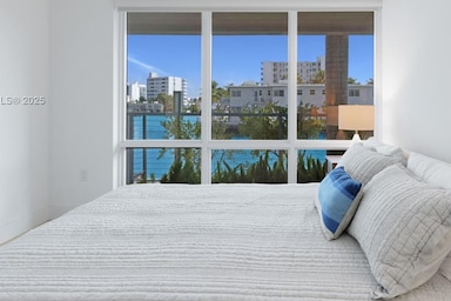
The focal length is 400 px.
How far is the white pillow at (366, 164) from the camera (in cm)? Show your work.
Opposite edges: (351, 145), (401, 163)
Actual size ≈ 27.2 cm
Apparent size = √((401 − 351)² + (163 − 145)²) = 53 px
Distance = focal length × actual size ÷ apparent size = 400 × 27.2 ÷ 53 = 205.3 cm
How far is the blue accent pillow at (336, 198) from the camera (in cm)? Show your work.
Opposite edges: (348, 173), (323, 233)
Actual size ≈ 28.1 cm
Apparent size = √((348 − 323)² + (233 − 173)²) = 65 px
Distance = focal length × actual size ÷ apparent size = 400 × 28.1 ÷ 65 = 172.9 cm
